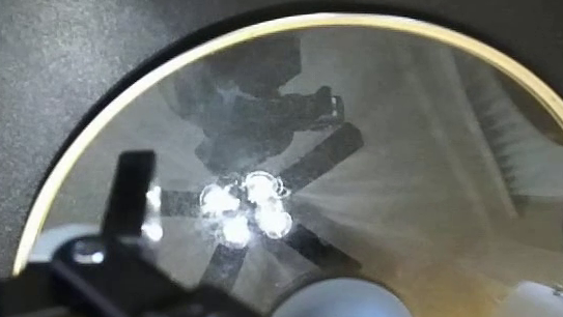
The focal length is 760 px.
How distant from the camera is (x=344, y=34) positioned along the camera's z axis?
0.294 meters

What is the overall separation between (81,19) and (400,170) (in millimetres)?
143

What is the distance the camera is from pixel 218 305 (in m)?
0.096

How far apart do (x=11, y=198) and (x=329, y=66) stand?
140 mm

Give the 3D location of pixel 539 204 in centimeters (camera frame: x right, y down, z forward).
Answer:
(10.9, 1.9, 33.6)

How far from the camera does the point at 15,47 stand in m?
0.285

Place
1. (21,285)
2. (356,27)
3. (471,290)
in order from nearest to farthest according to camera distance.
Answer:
(21,285)
(356,27)
(471,290)

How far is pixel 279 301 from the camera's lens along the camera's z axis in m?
0.330

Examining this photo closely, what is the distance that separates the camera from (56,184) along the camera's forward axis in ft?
0.981

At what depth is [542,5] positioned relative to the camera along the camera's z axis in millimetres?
308

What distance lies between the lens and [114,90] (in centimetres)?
29.7

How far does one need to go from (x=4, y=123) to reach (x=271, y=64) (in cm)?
10.9

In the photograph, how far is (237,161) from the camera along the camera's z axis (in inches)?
12.19

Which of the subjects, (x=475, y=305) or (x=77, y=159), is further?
(x=475, y=305)

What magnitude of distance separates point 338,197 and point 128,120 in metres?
0.093

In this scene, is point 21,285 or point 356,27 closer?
point 21,285

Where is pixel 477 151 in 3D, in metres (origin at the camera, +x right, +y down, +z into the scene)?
(0.080, -0.003, 0.322)

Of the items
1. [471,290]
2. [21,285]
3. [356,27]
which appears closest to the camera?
[21,285]

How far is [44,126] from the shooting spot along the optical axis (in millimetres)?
299

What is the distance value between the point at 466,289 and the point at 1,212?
8.03 inches

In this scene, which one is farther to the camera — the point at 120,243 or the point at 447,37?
the point at 447,37

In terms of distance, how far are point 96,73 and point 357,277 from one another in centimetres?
14.2

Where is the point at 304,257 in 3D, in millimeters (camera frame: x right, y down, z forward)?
(9, 42, 331)
